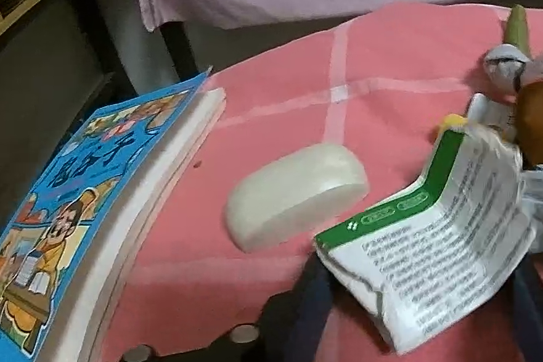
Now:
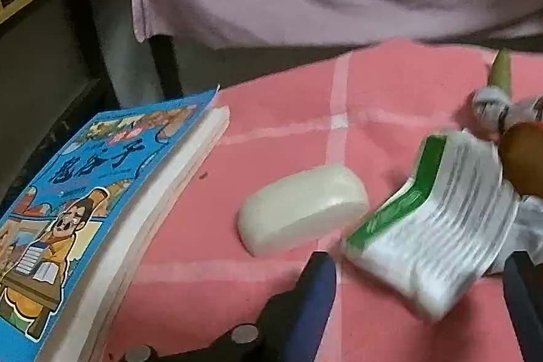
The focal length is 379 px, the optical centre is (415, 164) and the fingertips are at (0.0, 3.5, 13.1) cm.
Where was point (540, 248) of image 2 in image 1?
out of view
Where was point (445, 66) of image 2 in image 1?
[455, 27]
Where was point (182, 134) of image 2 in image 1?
[170, 123]
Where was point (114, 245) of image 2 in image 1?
[104, 248]
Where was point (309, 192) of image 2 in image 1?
[298, 175]
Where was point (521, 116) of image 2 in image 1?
[538, 71]
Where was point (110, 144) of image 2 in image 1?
[105, 140]
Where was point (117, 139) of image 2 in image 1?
[111, 134]
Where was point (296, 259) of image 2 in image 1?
[289, 252]
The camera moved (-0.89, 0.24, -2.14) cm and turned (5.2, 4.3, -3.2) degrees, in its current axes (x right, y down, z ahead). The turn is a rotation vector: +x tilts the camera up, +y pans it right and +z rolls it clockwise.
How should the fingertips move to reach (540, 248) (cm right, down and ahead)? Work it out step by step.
Match in image 1: out of view, so can't triangulate
Depth ~ 12.6 cm
Right of the camera ~ 4.4 cm
Down from the camera ~ 3.0 cm
Offset = (right, down, depth) - fingertips = (4.4, 3.0, 12.6) - (0.0, 3.5, 13.1) = (4.4, -0.5, -0.5) cm
Is that point where the fingertips would close? maybe
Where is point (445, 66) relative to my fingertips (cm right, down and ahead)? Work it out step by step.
Match in image 1: (455, 27)
Lens distortion: too large to triangulate
Depth ~ 25.6 cm
Right of the camera = (x - centre x) * depth / focal length = (445 - 415) * 25.6 / 379 = 2.0 cm
Down from the camera = (y - centre y) * depth / focal length = (66 - 164) * 25.6 / 379 = -6.6 cm
Offset = (right, down, depth) - fingertips = (2.0, -6.6, 25.6) - (0.0, 3.5, 13.1) = (2.0, -10.1, 12.5) cm
Is that point where the fingertips would close? no
